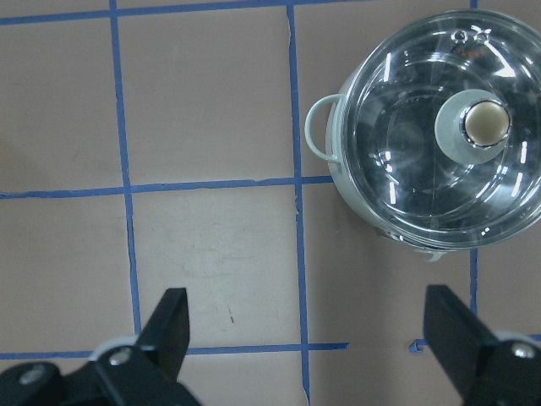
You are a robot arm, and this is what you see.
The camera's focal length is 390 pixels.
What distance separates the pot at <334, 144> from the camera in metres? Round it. Approx. 0.44 metres
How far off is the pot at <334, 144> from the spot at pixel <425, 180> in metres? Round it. Approx. 0.11 metres
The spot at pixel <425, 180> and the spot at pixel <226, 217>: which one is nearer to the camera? The spot at pixel <425, 180>
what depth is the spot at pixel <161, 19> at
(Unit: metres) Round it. Approx. 0.54 metres
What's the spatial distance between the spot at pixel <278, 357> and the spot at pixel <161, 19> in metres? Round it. Approx. 0.50 metres
